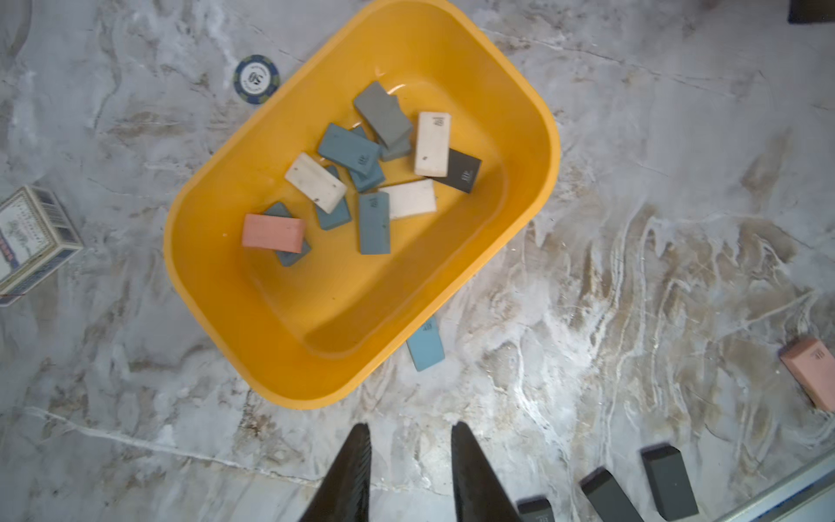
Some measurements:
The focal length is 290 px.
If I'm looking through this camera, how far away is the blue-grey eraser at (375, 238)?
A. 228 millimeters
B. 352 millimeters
A

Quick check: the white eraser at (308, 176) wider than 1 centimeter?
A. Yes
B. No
A

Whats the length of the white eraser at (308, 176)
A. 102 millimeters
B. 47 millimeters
B

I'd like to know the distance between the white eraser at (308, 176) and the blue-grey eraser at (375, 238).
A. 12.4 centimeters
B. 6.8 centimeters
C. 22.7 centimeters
B

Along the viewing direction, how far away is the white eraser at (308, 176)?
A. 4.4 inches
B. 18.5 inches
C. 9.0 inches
C

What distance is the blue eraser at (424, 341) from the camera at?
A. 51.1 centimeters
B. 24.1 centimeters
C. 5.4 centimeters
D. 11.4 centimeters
B

